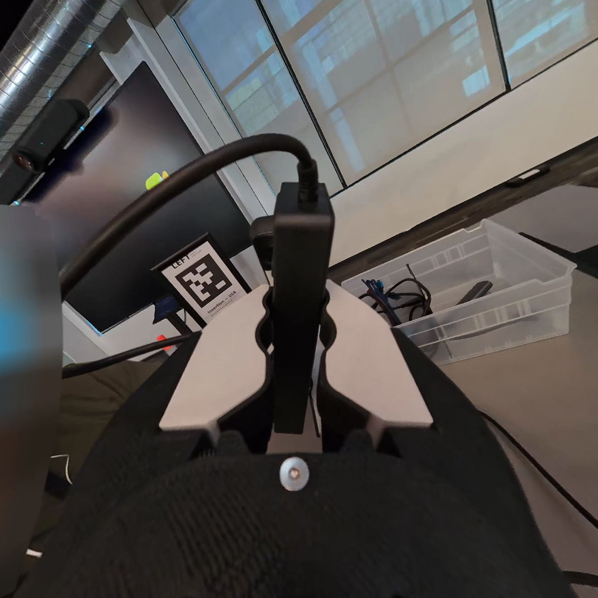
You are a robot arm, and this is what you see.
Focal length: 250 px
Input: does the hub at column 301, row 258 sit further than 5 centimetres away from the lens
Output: Yes.
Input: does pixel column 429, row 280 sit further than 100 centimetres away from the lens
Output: No.
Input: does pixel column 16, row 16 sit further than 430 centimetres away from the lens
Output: No.
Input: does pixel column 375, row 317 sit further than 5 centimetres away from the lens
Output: Yes.
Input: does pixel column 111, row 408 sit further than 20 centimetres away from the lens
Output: Yes.
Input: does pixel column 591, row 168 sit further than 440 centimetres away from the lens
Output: No.
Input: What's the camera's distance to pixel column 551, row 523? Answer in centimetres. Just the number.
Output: 20.2
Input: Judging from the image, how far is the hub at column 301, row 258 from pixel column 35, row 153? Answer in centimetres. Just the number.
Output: 203.1
